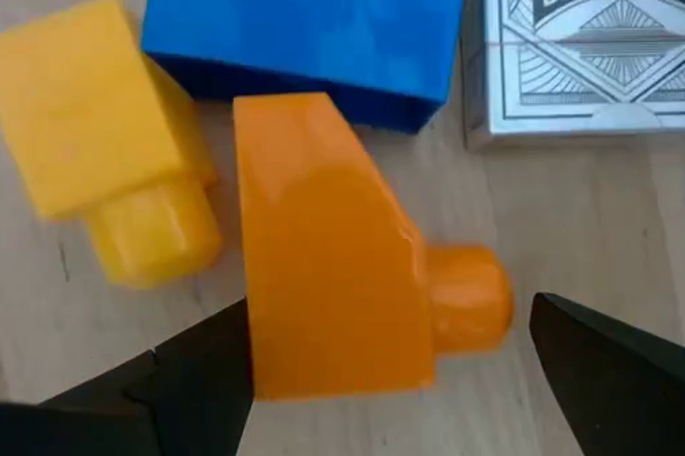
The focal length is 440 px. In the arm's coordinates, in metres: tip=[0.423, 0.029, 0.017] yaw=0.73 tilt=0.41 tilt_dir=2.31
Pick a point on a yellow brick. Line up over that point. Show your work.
Yellow brick: at (97, 130)
Where the gripper would land: (398, 310)
Error right in the picture ~ -0.062 m
Error up in the picture ~ 0.038 m
Picture right, in the arm's axes = (cos(yaw), sin(yaw)) = (cos(0.73), sin(0.73)) = (0.745, 0.667)
Picture up, in the arm's axes = (-sin(yaw), cos(yaw)) = (-0.667, 0.745)
Move = error right * picture right + error up * picture up = -0.062 * (0.745, 0.667) + 0.038 * (-0.667, 0.745) = (-0.072, -0.013) m
Goal = tip + move = (0.423, 0.029) + (-0.072, -0.013) = (0.351, 0.016) m
Length of the move = sqrt((-0.072)**2 + (-0.013)**2) = 0.073 m
Already lined up (within 0.02 m)? 0.073 >= 0.02, so no
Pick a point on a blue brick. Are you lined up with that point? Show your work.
Blue brick: at (306, 45)
Where the gripper would land: (398, 310)
Error right in the picture ~ -0.021 m
Error up in the picture ~ 0.056 m
Picture right, in the arm's axes = (cos(yaw), sin(yaw)) = (cos(0.73), sin(0.73)) = (0.745, 0.667)
Picture up, in the arm's axes = (-sin(yaw), cos(yaw)) = (-0.667, 0.745)
Move = error right * picture right + error up * picture up = -0.021 * (0.745, 0.667) + 0.056 * (-0.667, 0.745) = (-0.053, 0.028) m
Goal = tip + move = (0.423, 0.029) + (-0.053, 0.028) = (0.370, 0.057) m
Length of the move = sqrt((-0.053)**2 + 0.028**2) = 0.060 m
Lined up (within 0.02 m)? 0.060 >= 0.02, so no
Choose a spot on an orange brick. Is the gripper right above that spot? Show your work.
Orange brick: at (328, 247)
Where the gripper would land: (398, 310)
Error right in the picture ~ -0.016 m
Error up in the picture ~ 0.015 m
Picture right, in the arm's axes = (cos(yaw), sin(yaw)) = (cos(0.73), sin(0.73)) = (0.745, 0.667)
Picture up, in the arm's axes = (-sin(yaw), cos(yaw)) = (-0.667, 0.745)
Move = error right * picture right + error up * picture up = -0.016 * (0.745, 0.667) + 0.015 * (-0.667, 0.745) = (-0.022, 0.001) m
Goal = tip + move = (0.423, 0.029) + (-0.022, 0.001) = (0.401, 0.030) m
Length of the move = sqrt((-0.022)**2 + 0.001**2) = 0.022 m
Lined up (within 0.02 m)? 0.022 >= 0.02, so no
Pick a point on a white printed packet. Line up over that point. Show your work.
White printed packet: at (612, 57)
Where the gripper would land: (398, 310)
Error right in the picture ~ 0.050 m
Error up in the picture ~ 0.062 m
Picture right, in the arm's axes = (cos(yaw), sin(yaw)) = (cos(0.73), sin(0.73)) = (0.745, 0.667)
Picture up, in the arm's axes = (-sin(yaw), cos(yaw)) = (-0.667, 0.745)
Move = error right * picture right + error up * picture up = 0.050 * (0.745, 0.667) + 0.062 * (-0.667, 0.745) = (-0.004, 0.080) m
Goal = tip + move = (0.423, 0.029) + (-0.004, 0.080) = (0.419, 0.109) m
Length of the move = sqrt((-0.004)**2 + 0.080**2) = 0.080 m
Already lined up (within 0.02 m)? 0.080 >= 0.02, so no
